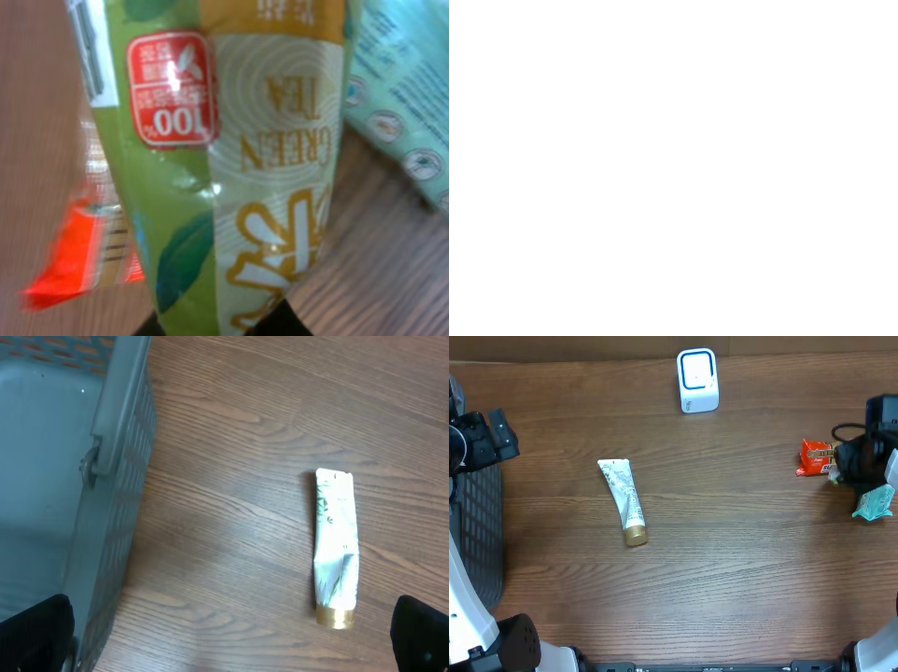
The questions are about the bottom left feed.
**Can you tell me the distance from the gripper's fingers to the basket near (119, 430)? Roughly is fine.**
The basket near (119, 430) is 10 centimeters away.

